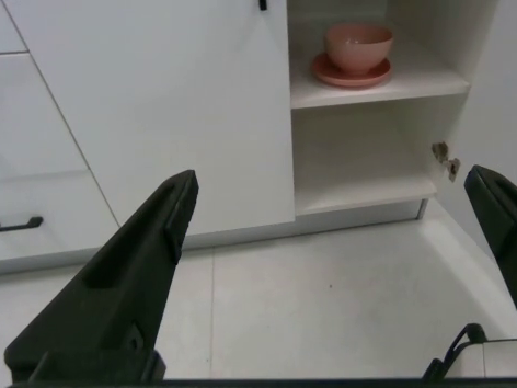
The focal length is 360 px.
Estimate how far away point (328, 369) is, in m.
0.687
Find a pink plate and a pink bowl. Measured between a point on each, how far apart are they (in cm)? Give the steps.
Pink plate: pixel (328, 72), depth ≈ 71.5 cm
Pink bowl: pixel (357, 56), depth ≈ 69.1 cm
Difference in the image plane ≈ 6.0 cm
Depth difference = 71.5 - 69.1 = 2.4 cm
Straight-line distance = √(difference in the image plane² + depth difference²) = √(6.0² + 2.4²) = 6.5 cm
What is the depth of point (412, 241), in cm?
90.4
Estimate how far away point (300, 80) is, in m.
0.723
